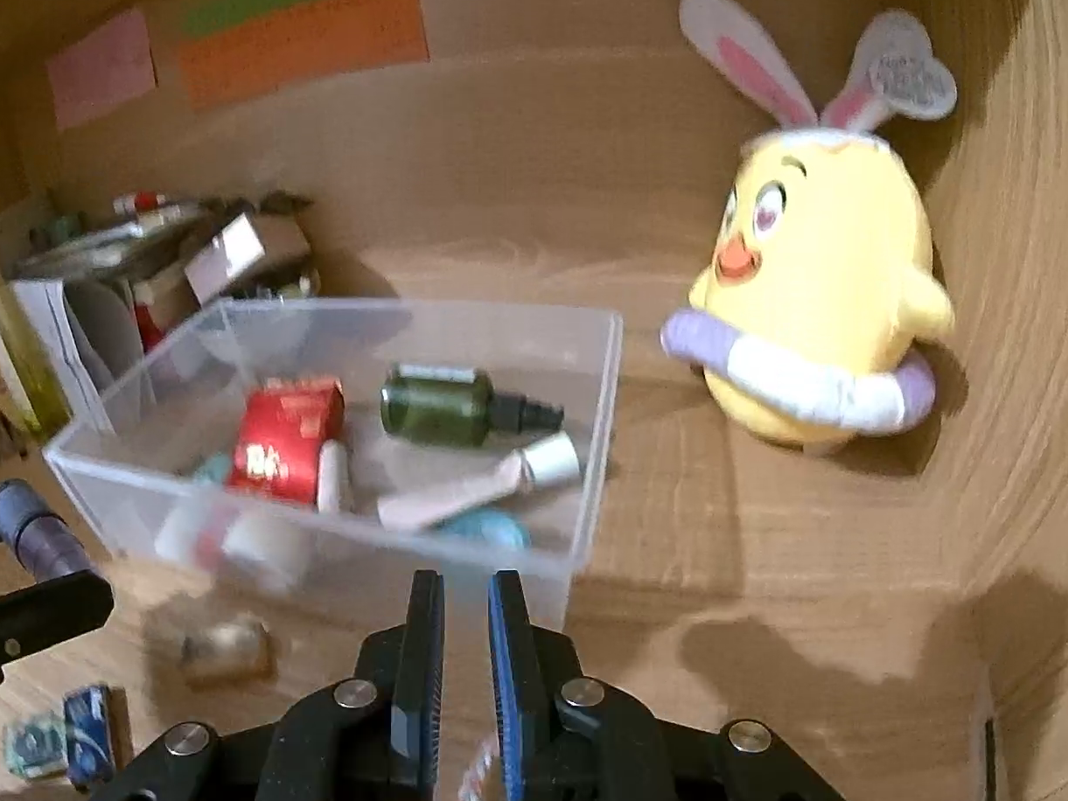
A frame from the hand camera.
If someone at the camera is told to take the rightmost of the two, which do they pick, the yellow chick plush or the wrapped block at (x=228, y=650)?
the yellow chick plush
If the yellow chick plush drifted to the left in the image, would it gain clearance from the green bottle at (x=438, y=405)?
no
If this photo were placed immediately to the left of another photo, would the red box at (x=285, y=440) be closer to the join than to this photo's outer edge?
no
